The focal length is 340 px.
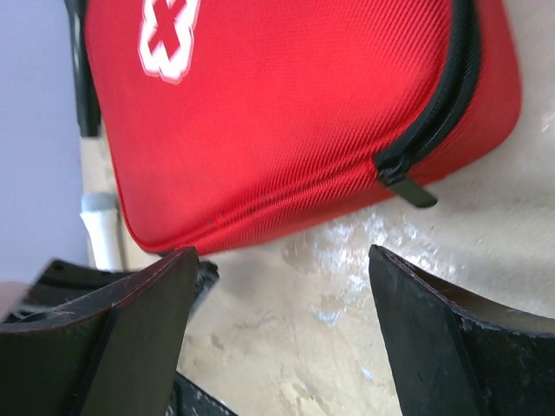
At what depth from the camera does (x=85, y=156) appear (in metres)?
0.596

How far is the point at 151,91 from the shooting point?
0.662 ft

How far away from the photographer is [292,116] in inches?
5.38

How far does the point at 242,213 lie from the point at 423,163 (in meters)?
0.084

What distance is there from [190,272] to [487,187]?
0.155 meters

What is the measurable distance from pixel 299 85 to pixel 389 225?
120 millimetres

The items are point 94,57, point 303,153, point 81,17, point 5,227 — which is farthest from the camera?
point 5,227

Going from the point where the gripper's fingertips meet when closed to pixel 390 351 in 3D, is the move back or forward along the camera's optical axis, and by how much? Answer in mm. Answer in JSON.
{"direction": "back", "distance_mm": 31}

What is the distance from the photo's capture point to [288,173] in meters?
0.142

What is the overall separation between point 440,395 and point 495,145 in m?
0.131

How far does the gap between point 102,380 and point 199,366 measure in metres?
0.360

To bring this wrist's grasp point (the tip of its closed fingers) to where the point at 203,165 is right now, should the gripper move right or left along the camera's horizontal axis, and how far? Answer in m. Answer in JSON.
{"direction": "left", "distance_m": 0.041}

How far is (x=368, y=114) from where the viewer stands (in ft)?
0.390

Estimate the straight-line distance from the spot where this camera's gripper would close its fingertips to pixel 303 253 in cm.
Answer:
12.2

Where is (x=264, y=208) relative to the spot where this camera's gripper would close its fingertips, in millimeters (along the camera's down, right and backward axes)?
(-20, -8, -7)

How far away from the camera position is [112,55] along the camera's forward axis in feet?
0.772

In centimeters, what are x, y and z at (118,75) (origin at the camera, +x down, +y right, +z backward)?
(-9.4, -11.4, -23.1)

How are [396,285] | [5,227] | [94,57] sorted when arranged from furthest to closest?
[5,227] → [94,57] → [396,285]

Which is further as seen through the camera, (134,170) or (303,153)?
(134,170)

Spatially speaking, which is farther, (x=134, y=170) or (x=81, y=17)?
(x=81, y=17)

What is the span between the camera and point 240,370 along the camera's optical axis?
0.341 meters

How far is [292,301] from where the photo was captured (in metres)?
0.283

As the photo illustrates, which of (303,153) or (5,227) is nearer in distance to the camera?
(303,153)

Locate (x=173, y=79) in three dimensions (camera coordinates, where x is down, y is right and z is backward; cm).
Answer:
(-7.3, -6.0, -18.4)

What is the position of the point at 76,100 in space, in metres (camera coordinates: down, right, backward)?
(-0.172, -0.315, -0.511)

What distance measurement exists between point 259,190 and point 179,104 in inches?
2.88

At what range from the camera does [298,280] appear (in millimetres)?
276
